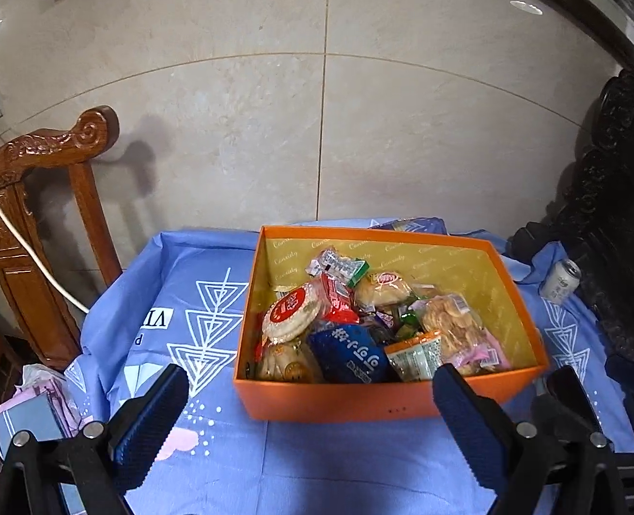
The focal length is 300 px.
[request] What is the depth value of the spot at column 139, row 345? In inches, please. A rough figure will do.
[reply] The spot at column 139, row 345 appears at a camera distance of 15 inches.
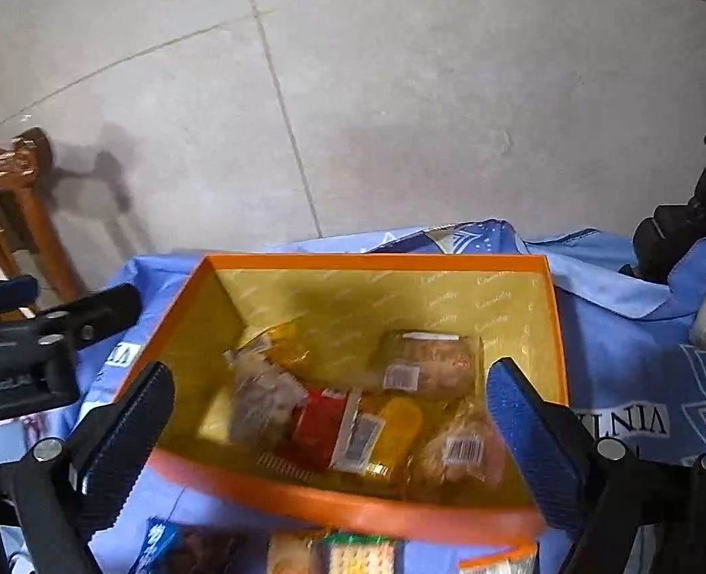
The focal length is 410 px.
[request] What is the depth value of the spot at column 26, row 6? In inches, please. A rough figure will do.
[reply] The spot at column 26, row 6 appears at a camera distance of 13 inches.
